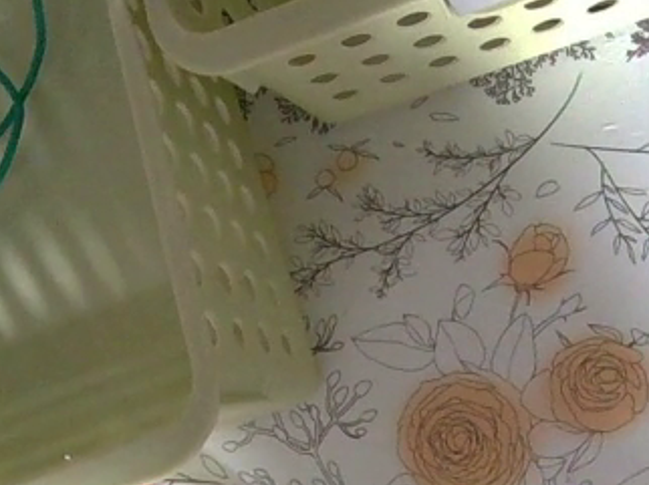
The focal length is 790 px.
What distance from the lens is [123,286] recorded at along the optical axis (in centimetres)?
27.0

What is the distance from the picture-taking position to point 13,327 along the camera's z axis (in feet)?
0.94

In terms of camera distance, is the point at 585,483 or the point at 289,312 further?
the point at 289,312

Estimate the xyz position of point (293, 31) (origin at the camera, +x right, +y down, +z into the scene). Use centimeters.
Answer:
(-0.6, -4.4, 16.8)

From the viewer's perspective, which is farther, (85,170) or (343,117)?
(85,170)

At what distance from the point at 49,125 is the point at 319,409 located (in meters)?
0.14

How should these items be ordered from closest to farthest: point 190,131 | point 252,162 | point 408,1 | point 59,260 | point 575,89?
1. point 408,1
2. point 190,131
3. point 575,89
4. point 252,162
5. point 59,260

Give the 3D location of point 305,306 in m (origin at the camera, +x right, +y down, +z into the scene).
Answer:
(-0.006, 0.020, 0.247)

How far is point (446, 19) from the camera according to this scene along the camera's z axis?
19.3 centimetres

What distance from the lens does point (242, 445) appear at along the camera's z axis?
24.7cm

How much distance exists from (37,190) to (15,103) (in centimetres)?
3.2

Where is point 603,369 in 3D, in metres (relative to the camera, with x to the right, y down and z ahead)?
(0.077, 0.035, 0.210)

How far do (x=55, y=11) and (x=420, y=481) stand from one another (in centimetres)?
21.3

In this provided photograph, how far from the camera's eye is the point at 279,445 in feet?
0.80

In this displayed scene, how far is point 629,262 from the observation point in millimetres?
213

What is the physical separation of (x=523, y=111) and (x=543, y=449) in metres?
0.10

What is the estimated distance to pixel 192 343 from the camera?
16.6 cm

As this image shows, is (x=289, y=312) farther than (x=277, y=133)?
No

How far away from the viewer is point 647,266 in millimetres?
211

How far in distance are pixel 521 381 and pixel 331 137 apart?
96mm

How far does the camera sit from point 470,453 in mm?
220

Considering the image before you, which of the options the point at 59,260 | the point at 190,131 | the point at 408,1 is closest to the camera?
the point at 408,1

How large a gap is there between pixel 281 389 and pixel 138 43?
0.301ft
